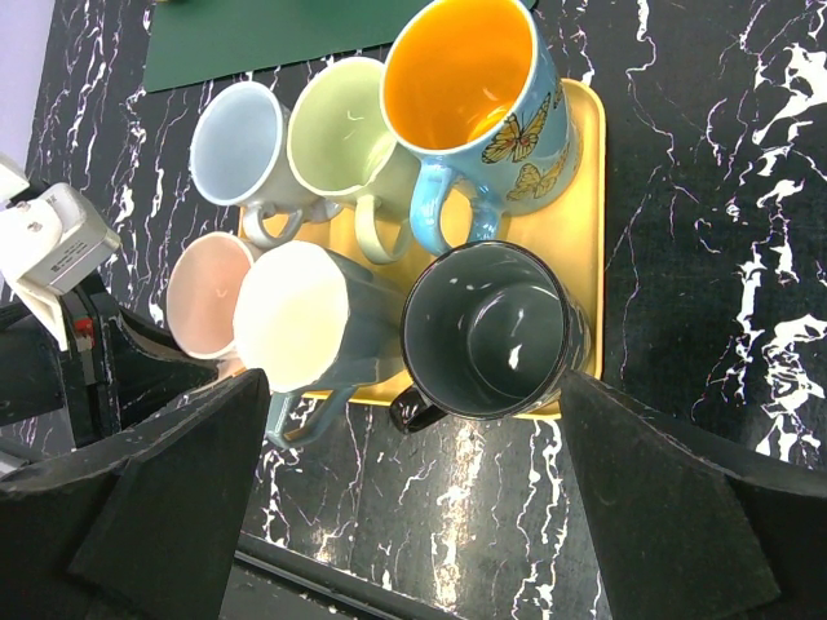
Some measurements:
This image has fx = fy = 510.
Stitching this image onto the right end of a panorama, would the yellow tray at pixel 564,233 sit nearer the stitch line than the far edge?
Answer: no
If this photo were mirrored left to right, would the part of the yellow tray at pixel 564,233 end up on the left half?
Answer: yes
